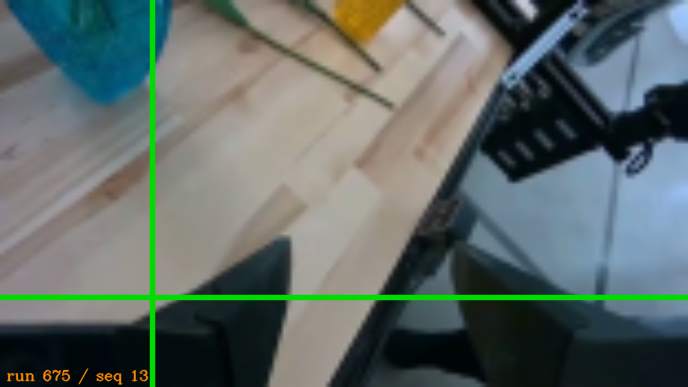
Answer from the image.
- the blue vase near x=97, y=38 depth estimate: 0.20 metres
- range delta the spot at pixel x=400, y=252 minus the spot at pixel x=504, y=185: -1.49 metres
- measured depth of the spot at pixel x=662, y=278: 2.30 metres
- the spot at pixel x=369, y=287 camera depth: 0.32 metres
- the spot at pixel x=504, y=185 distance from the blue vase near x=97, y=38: 1.90 metres
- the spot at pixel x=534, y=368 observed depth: 0.07 metres
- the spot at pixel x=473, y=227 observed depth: 0.32 metres
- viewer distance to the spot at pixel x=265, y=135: 0.32 metres
